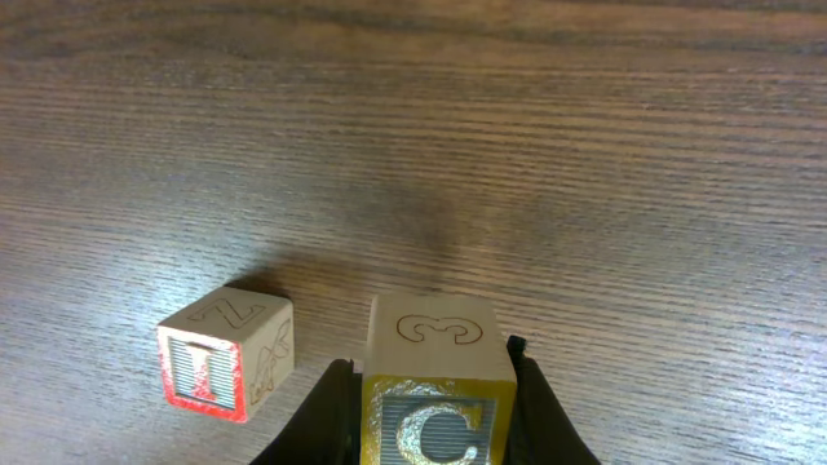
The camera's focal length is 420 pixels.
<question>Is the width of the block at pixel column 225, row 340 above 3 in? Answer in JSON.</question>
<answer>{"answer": false}</answer>
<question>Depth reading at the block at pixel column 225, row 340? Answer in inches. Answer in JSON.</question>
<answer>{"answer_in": 4.8}</answer>
